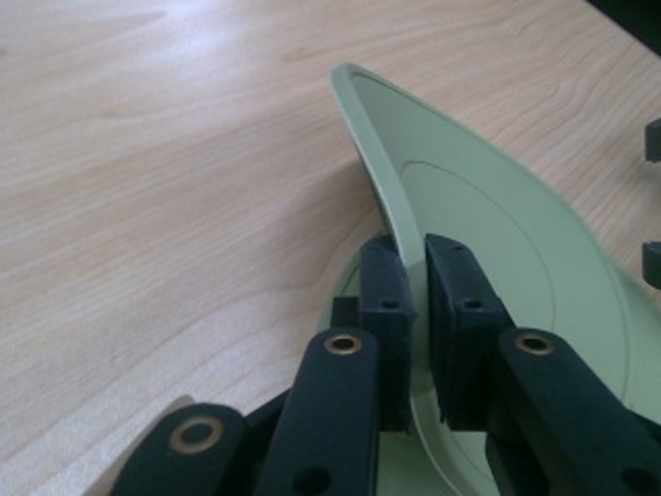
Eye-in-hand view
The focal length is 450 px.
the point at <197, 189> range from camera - 7.2 inches
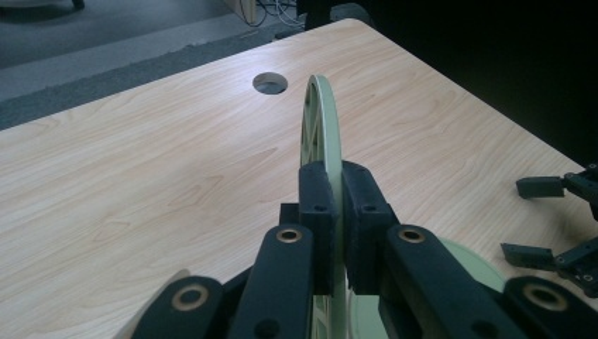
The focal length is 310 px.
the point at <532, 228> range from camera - 13.1 inches
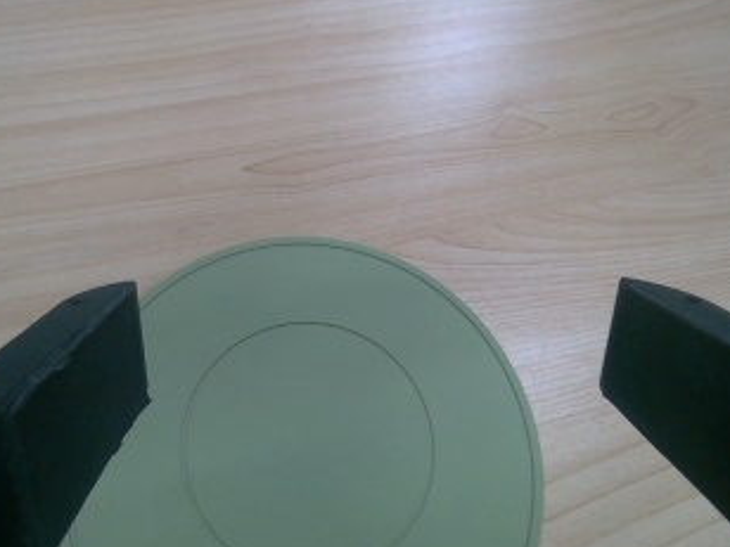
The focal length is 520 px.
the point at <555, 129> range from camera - 10.8 inches
